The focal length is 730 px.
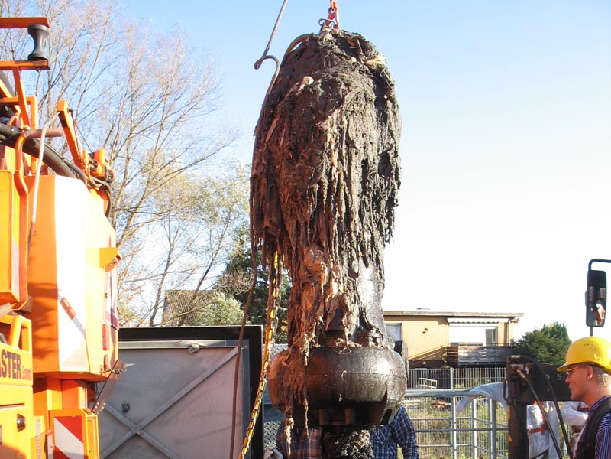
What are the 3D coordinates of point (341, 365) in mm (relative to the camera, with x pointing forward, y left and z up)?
(2820, -141, -525)

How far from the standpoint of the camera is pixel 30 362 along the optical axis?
3.48m

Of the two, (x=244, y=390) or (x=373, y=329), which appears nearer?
(x=373, y=329)

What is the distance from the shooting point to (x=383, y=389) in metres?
2.88

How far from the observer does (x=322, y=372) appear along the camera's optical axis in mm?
2822

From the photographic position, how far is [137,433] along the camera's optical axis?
21.8ft

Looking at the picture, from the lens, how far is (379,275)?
3.15 metres

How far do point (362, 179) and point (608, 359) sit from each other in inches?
72.8

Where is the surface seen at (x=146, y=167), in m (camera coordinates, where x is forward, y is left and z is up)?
(20.94, 4.58, 1.77)

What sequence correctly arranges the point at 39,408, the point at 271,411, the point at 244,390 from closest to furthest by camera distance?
the point at 39,408 < the point at 244,390 < the point at 271,411

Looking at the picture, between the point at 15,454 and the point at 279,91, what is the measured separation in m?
2.01

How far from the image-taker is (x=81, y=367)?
4.04 metres

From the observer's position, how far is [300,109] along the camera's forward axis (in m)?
3.01

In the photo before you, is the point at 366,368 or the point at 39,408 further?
the point at 39,408

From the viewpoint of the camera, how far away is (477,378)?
2275cm

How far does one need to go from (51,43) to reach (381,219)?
17153mm

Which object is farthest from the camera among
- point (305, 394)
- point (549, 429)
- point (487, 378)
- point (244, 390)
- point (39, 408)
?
point (487, 378)

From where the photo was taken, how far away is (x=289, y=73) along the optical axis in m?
3.24

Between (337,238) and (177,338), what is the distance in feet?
13.8

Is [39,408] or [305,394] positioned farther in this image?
[39,408]

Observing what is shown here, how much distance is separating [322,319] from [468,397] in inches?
291

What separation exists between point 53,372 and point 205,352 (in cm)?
294

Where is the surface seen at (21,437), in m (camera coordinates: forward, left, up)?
(3.38, 1.32, -0.96)
